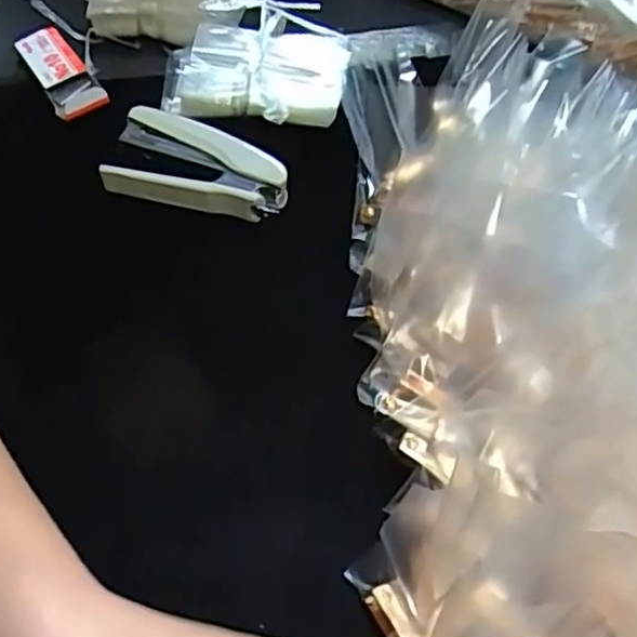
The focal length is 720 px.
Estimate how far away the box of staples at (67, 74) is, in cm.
44.8
